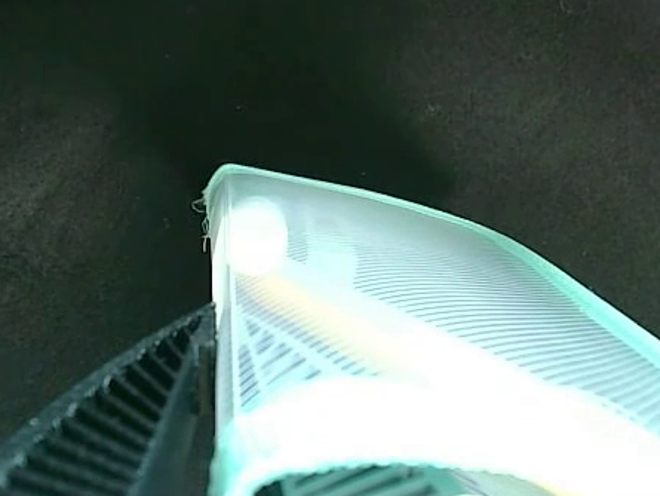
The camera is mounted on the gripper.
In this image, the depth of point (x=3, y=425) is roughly 210 mm.
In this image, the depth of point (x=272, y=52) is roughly 205 mm.
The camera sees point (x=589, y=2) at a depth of 218 mm.
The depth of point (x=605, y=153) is 229 mm.
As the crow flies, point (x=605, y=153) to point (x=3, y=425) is 215 mm.
